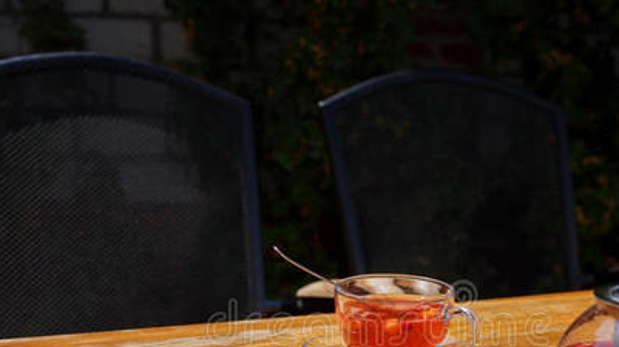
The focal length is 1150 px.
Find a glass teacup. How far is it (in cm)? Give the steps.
Position in the image: (397, 321)
Edge pixels: (335, 312), (477, 332)
Size in the image = √((477 − 335)² + (332 − 312)²) = 143 px
Physical size ≈ 11.1 cm
Distance = focal length × physical size ÷ size in the image = 1150 × 11.1 ÷ 143 = 89.3 cm
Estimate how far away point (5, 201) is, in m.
1.266
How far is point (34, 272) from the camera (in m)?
1.284
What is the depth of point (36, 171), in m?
1.288
